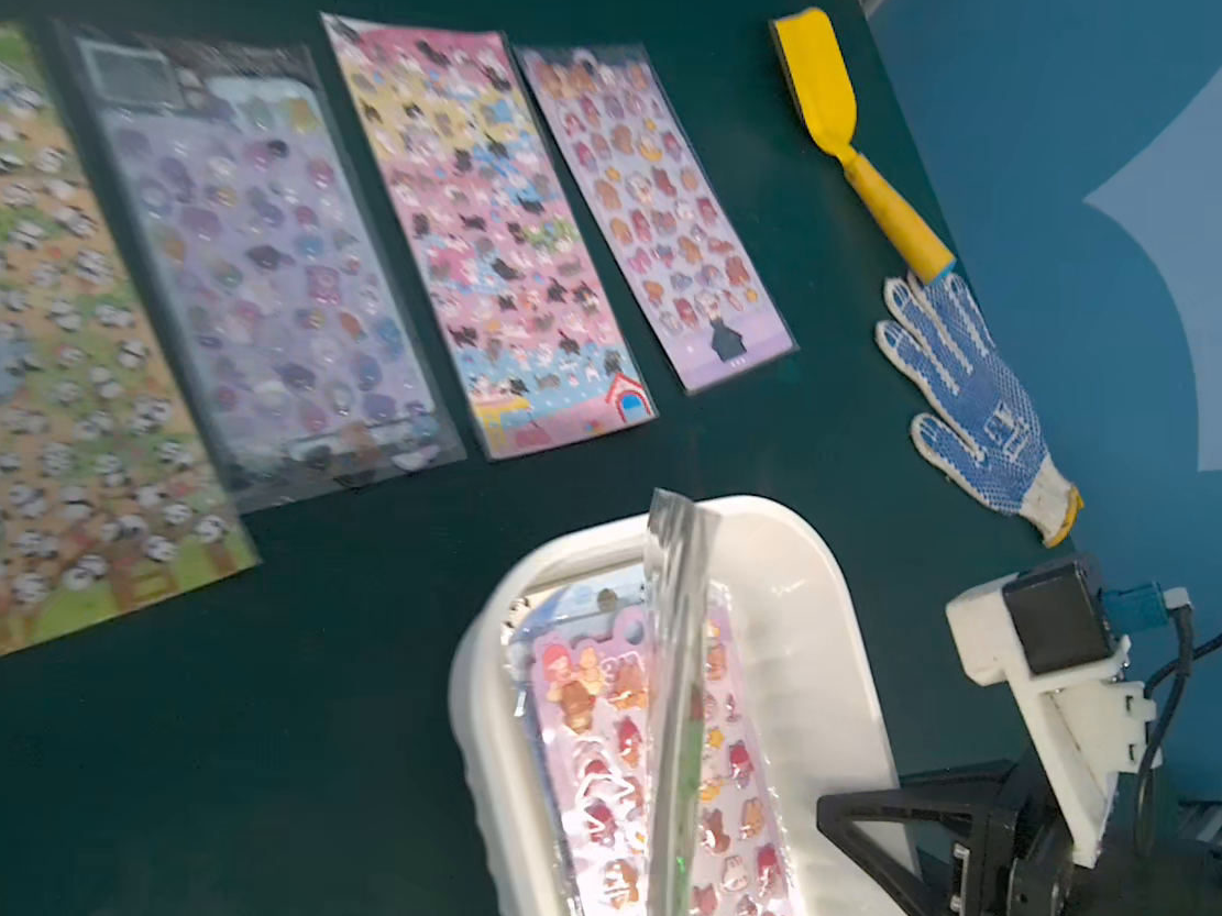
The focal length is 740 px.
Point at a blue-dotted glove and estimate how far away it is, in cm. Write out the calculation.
Pixel: (980, 442)
Edge pixels: (893, 280), (1024, 517)
Span in pixels = sqrt((1024 - 893)^2 + (517 - 280)^2) = 271 px
Physical span ≈ 19.0 cm
Distance = focal length * physical span / span in pixels = 740 * 19.0 / 271 = 51.9 cm
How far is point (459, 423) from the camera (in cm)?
34.1
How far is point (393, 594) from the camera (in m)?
0.308
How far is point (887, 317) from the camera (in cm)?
52.6
